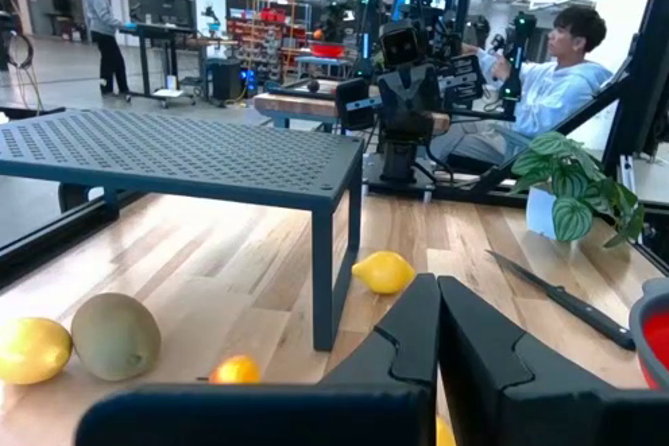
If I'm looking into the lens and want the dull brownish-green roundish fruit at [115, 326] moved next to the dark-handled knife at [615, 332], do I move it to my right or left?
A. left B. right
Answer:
A. left
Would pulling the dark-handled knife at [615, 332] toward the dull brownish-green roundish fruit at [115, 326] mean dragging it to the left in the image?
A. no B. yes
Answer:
B. yes
